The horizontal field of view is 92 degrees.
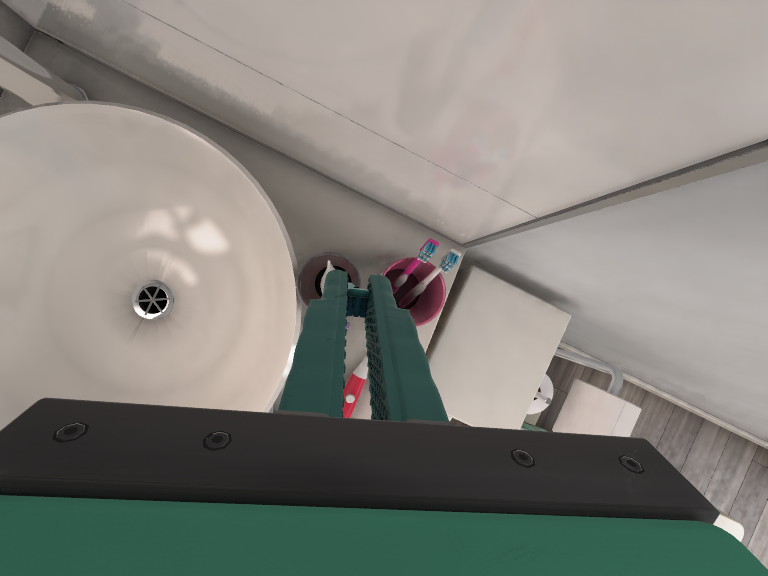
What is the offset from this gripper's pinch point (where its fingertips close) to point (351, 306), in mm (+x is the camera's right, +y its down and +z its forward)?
(-1, 7, -22)

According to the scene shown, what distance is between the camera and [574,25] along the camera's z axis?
0.457 feet

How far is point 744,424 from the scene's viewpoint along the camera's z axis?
1144mm

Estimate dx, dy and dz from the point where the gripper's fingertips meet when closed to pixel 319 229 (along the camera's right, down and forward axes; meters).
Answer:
(-0.075, -0.085, 0.312)

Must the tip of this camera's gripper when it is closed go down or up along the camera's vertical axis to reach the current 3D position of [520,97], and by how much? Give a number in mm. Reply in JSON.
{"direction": "up", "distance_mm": 101}

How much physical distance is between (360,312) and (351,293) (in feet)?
0.04

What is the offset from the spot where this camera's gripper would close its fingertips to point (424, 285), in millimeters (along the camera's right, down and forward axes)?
(64, -6, 229)

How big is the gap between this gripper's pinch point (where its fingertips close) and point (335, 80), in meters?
0.16

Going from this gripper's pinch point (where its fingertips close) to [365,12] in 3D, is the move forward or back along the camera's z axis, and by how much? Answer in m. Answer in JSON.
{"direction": "back", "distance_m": 0.025}

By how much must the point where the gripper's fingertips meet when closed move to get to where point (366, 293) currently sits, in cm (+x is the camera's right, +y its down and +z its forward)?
(0.7, 0.0, -2.3)

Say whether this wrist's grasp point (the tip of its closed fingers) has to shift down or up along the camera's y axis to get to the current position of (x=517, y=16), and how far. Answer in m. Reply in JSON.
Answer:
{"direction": "up", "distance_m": 0.111}

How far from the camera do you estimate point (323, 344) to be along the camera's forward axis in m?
0.12

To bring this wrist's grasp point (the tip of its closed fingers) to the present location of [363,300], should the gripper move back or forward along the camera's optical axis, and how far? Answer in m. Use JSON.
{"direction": "back", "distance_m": 0.022}

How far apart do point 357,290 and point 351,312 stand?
0.01 metres

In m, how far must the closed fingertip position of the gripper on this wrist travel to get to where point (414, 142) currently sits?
0.15

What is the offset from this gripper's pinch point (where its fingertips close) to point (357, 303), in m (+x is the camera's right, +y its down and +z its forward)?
(0.002, 0.005, -0.022)

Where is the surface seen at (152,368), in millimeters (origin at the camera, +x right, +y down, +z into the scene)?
(-301, 105, 479)

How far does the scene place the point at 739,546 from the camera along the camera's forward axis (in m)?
0.06

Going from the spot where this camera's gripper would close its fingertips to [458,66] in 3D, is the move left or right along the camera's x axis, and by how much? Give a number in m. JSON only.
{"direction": "right", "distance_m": 0.054}
